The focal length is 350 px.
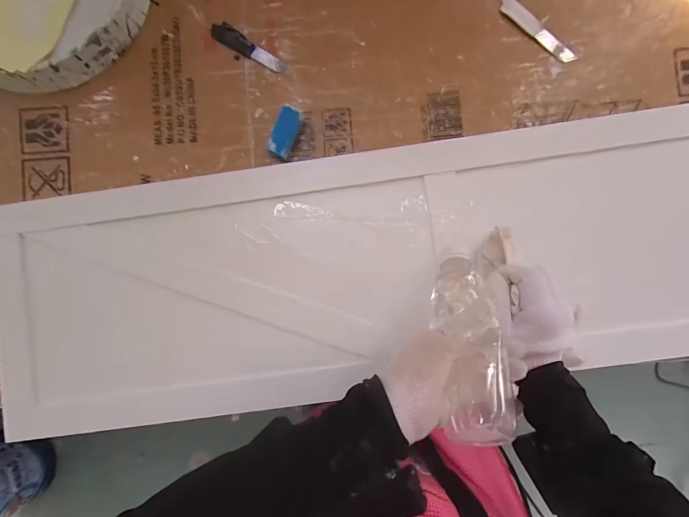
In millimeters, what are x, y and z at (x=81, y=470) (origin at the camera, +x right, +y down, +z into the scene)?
(-845, 679, 1116)

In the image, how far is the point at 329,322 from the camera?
45.5cm

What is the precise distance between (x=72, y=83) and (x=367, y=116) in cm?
38.2

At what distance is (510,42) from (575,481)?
1.637 feet

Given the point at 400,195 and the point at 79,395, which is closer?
the point at 400,195

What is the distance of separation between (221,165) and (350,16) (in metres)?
0.261

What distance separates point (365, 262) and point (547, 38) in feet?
1.229

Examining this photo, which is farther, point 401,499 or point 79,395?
point 79,395

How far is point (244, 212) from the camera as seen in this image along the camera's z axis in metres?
0.440

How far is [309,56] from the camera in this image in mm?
456

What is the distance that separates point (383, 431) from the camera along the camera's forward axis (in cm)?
27.0

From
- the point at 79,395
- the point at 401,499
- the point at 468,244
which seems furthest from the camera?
the point at 79,395

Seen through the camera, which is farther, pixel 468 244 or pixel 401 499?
pixel 468 244

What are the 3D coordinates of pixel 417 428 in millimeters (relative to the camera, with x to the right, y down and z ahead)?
(60, 140, 287)

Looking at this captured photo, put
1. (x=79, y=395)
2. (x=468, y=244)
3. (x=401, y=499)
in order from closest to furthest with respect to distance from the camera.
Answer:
(x=401, y=499), (x=468, y=244), (x=79, y=395)

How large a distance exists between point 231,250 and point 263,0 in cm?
32.9

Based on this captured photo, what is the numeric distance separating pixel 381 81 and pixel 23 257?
507 mm

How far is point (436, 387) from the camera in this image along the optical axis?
288mm

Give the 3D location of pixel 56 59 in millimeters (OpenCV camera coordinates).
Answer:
(-348, -240, 419)

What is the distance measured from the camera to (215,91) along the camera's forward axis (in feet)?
1.488

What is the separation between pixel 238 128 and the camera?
0.453 m

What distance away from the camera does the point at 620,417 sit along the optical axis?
1283mm

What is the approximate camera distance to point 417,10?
0.452 m
